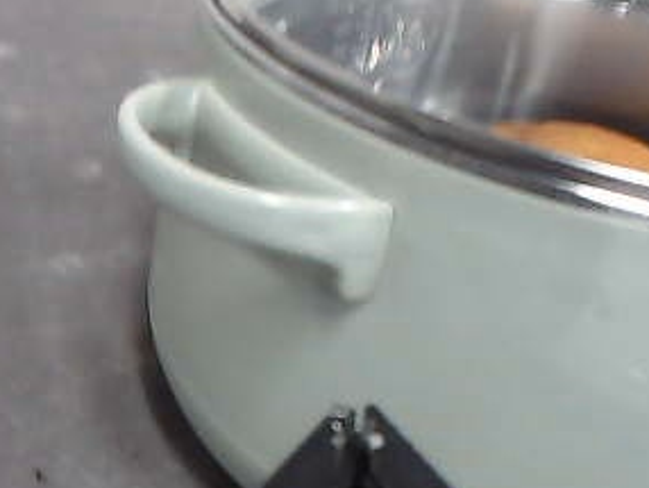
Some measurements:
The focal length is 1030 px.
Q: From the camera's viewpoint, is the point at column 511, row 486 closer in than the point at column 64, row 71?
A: Yes.
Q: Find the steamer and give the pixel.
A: column 520, row 348
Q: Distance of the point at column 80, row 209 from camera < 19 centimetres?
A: No.
